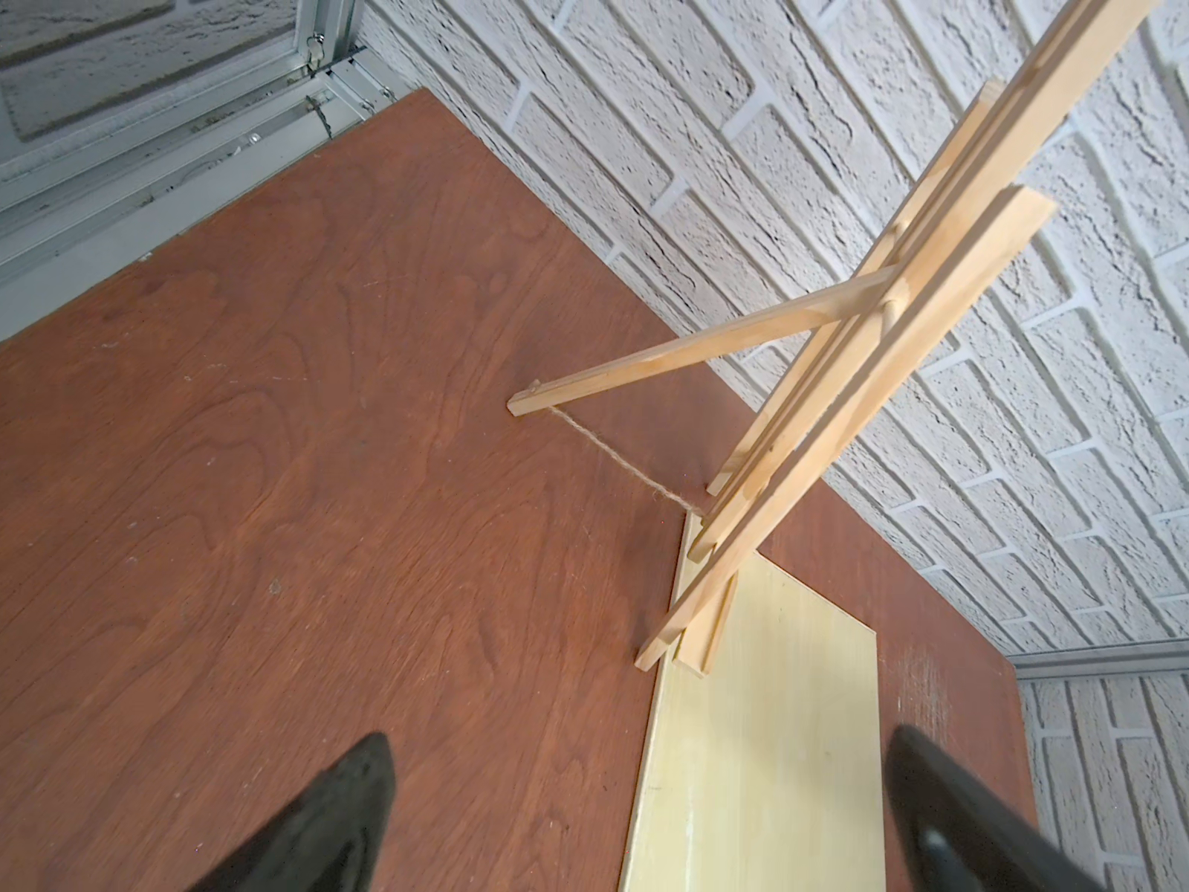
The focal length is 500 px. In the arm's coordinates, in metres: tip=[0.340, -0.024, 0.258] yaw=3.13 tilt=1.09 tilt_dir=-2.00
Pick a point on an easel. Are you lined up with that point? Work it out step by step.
Easel: pixel (880, 317)
Going straight down, the gripper lands at: (366, 739)
Error right in the picture ~ 0.131 m
Error up in the picture ~ 0.162 m
Picture right, in the arm's axes = (cos(yaw), sin(yaw)) = (cos(3.13), sin(3.13)) = (-1.000, 0.012)
Picture up, in the arm's axes = (-sin(yaw), cos(yaw)) = (-0.012, -1.000)
Move = error right * picture right + error up * picture up = 0.131 * (-1.000, 0.012) + 0.162 * (-0.012, -1.000) = (-0.133, -0.160) m
New position = tip + move = (0.340, -0.024) + (-0.133, -0.160) = (0.207, -0.184) m
Distance to move = sqrt((-0.133)**2 + (-0.160)**2) = 0.208 m
Lined up (within 0.02 m)? 0.208 >= 0.02, so no
